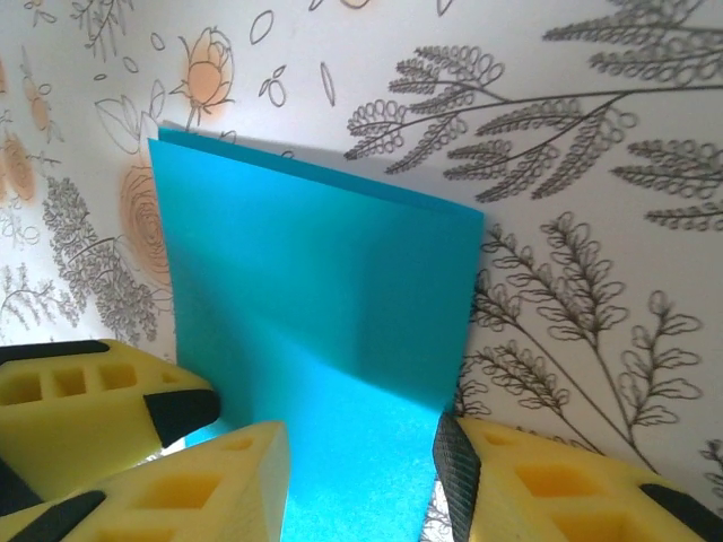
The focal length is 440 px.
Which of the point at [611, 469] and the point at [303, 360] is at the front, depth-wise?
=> That would be the point at [611, 469].
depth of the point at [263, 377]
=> The camera is 12.6 cm from the point at [263, 377].
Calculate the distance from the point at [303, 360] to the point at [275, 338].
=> My estimate is 1.1 cm.
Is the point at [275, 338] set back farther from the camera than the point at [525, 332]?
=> yes
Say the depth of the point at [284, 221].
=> Maybe 10.3 cm.
